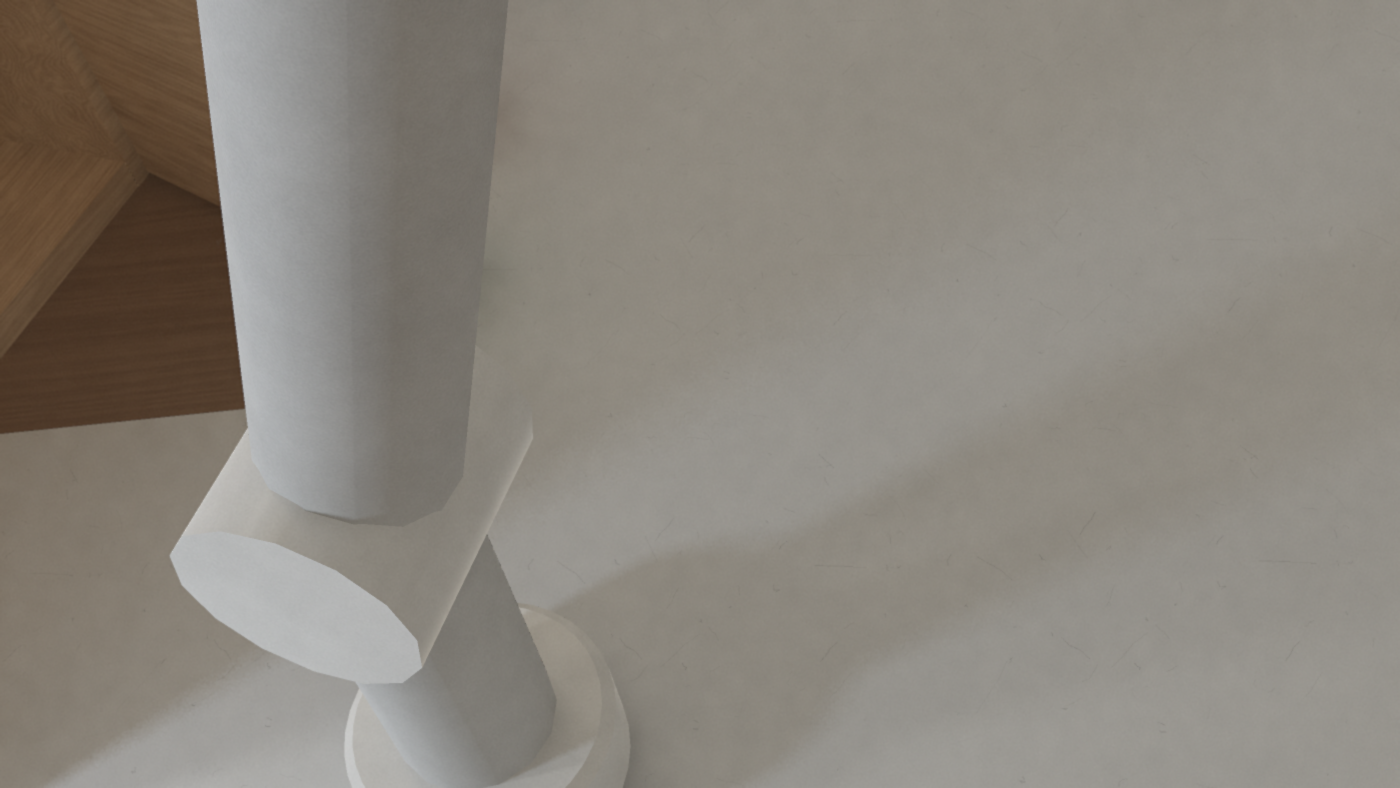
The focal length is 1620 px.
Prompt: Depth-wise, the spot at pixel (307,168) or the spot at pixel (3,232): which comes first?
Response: spot at pixel (307,168)

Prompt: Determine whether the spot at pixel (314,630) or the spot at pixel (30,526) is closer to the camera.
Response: spot at pixel (314,630)

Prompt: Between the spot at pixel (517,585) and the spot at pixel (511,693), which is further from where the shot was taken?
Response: spot at pixel (517,585)

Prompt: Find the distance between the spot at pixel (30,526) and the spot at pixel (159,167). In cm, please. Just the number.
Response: 19.8

